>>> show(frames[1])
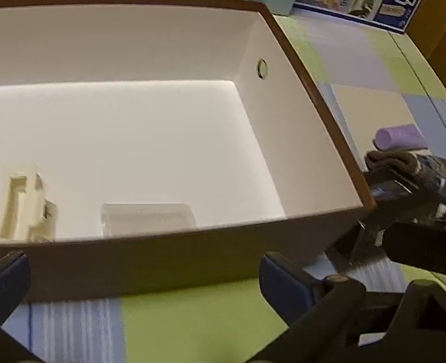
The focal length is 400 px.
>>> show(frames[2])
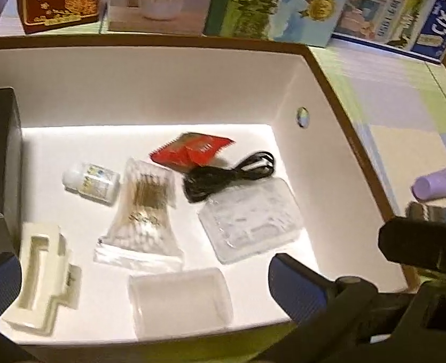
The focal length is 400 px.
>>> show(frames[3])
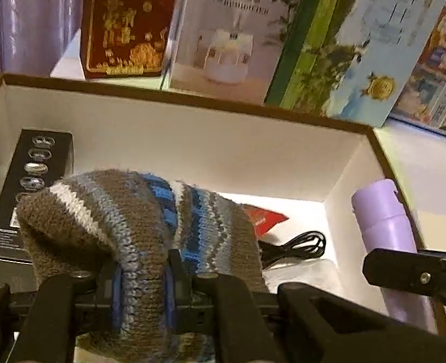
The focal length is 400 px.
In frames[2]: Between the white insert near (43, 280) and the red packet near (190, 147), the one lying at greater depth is the red packet.
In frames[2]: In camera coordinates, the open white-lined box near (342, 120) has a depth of 32.3 cm.
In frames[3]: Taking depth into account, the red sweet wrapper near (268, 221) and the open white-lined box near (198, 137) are 9.7 cm apart.
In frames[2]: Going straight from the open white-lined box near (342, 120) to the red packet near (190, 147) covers 13.5 cm.
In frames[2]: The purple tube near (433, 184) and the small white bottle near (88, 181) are 38.9 cm apart.
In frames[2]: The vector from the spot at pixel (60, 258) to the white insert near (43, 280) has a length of 2.2 cm.
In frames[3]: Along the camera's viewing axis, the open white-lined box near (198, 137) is 35.0 cm out.
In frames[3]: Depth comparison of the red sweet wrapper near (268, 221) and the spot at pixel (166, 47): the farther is the spot at pixel (166, 47).
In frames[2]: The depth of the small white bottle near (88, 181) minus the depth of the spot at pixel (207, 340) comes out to 13.0 cm.
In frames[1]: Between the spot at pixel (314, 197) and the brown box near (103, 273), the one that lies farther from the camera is the spot at pixel (314, 197).
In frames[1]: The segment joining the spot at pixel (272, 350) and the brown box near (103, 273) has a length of 19.3 cm.
